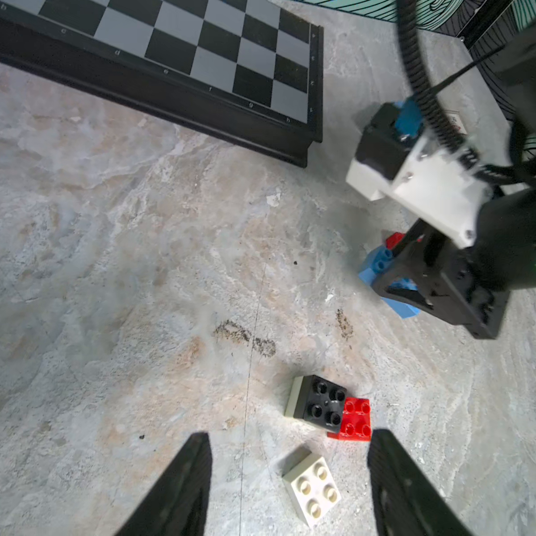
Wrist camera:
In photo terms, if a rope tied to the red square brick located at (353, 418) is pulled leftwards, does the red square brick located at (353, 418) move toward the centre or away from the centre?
toward the centre
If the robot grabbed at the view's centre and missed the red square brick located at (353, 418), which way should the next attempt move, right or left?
right
